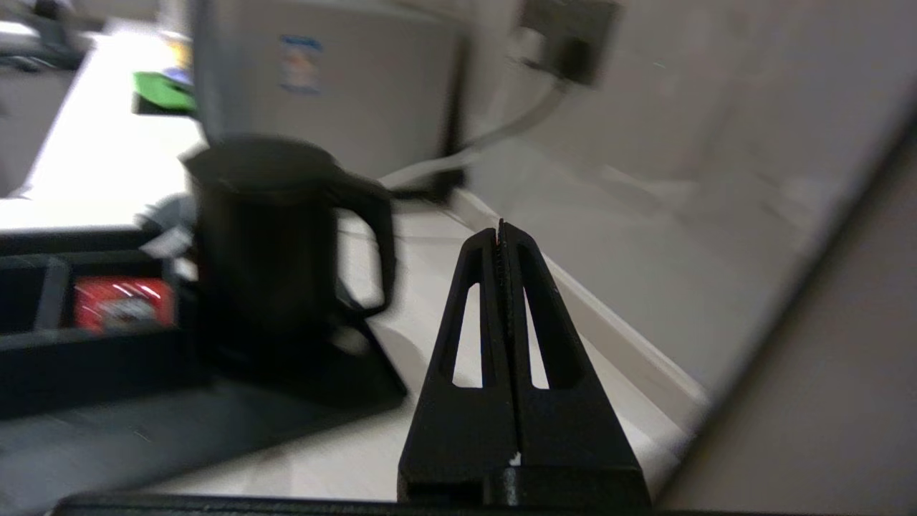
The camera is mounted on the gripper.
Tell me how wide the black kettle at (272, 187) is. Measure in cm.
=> Around 15.8 cm.
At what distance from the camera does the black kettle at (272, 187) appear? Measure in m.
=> Around 0.327 m.
